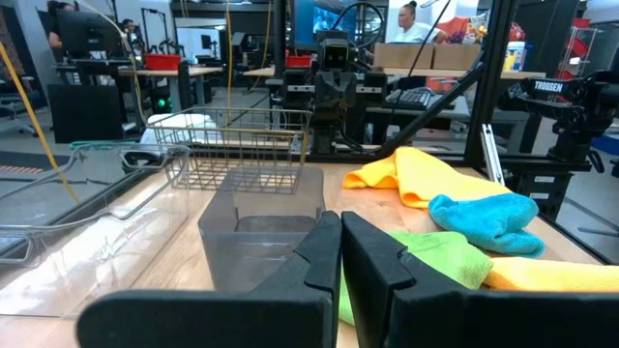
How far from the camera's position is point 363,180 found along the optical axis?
0.621 meters

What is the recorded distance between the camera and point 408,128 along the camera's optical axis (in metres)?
0.737

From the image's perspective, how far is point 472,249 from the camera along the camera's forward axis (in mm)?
345

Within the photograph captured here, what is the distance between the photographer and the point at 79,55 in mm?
3603

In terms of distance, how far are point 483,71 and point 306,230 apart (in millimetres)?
548

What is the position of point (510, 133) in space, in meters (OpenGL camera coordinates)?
(1.796, 0.398, -2.822)

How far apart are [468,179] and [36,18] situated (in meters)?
5.679

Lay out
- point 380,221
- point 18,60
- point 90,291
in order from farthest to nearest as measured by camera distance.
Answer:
point 18,60, point 380,221, point 90,291

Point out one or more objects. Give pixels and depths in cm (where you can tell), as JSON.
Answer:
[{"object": "wire-mesh basket", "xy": [227, 148]}, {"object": "smoky grey tub", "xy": [253, 232]}, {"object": "clear tub", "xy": [92, 237]}, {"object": "table", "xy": [363, 197], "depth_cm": 58.2}]

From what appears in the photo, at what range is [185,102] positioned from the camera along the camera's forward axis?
422.9 centimetres

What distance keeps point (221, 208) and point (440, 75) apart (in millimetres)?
2428

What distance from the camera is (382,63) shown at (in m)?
2.463

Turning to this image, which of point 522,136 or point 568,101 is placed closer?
point 568,101

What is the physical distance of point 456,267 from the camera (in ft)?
1.041

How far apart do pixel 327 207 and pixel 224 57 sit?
5451 mm

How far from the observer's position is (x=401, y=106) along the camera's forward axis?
1.124m

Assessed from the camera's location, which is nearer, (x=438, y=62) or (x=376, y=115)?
(x=376, y=115)

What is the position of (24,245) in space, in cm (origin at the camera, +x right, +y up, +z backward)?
(-35.6, -8.3, -38.5)
